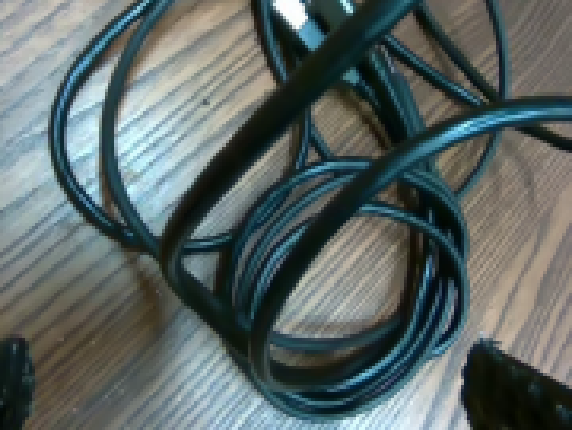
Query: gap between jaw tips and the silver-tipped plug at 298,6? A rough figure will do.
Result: The distance from the fingertips to the silver-tipped plug at 298,6 is 5 in.
